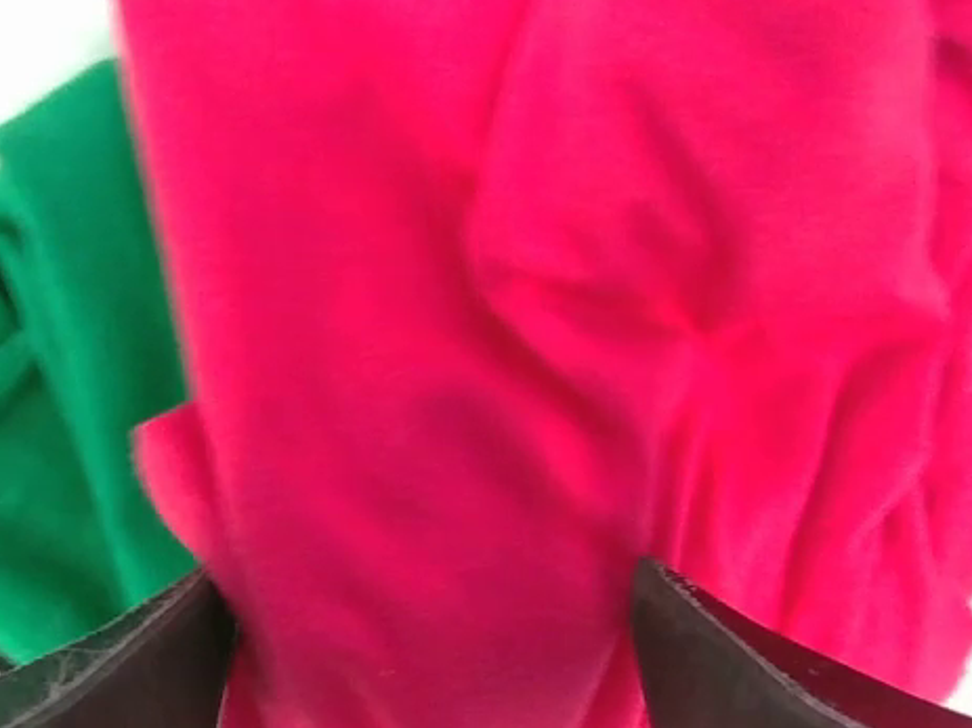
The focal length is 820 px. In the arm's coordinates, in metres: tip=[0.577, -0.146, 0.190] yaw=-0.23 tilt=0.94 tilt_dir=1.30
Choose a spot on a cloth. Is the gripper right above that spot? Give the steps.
Cloth: at (578, 269)
Spot straight below the gripper: (430, 579)
Offset right in the image ≈ 0.023 m
Offset up in the image ≈ 0.051 m
Image right, in the arm's axes = (cos(yaw), sin(yaw)) = (cos(-0.23), sin(-0.23)) = (0.974, -0.228)
Image up, in the arm's axes = (-sin(yaw), cos(yaw)) = (0.228, 0.974)
Move = offset right · image right + offset up · image up = 0.023 · (0.974, -0.228) + 0.051 · (0.228, 0.974) = (0.034, 0.044) m
New position = tip + move = (0.577, -0.146) + (0.034, 0.044) = (0.611, -0.102) m
Length of the move = √(0.034² + 0.044²) = 0.056 m
Lined up (within 0.02 m)? 0.056 ≥ 0.02, so no
